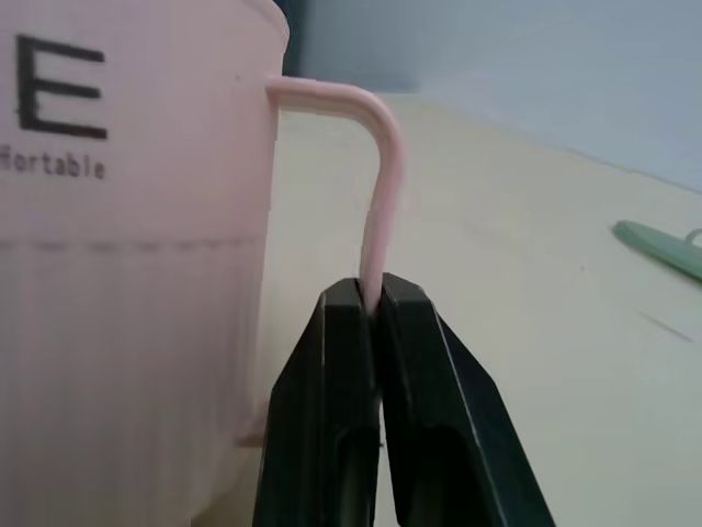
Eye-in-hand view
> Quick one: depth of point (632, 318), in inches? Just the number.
9.4
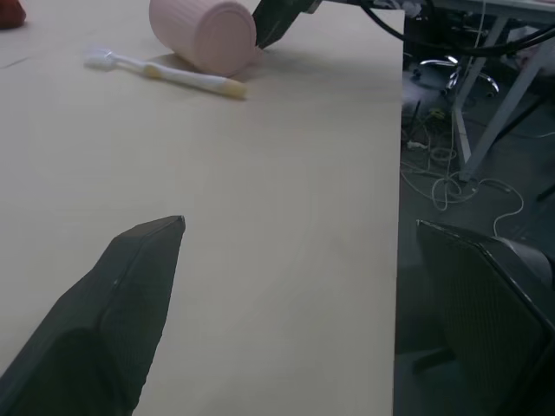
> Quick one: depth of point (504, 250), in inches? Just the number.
2.8
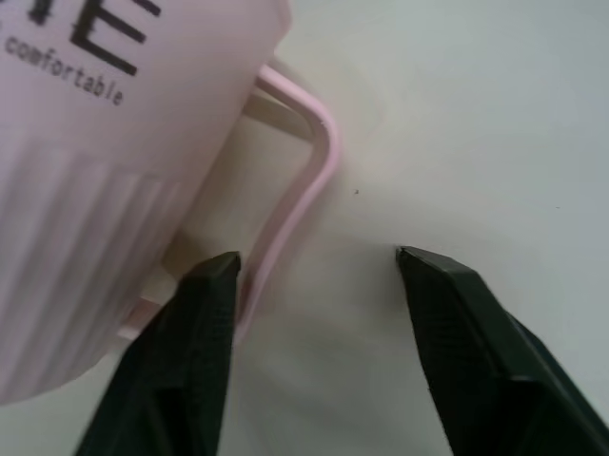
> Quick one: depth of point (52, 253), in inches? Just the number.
2.6
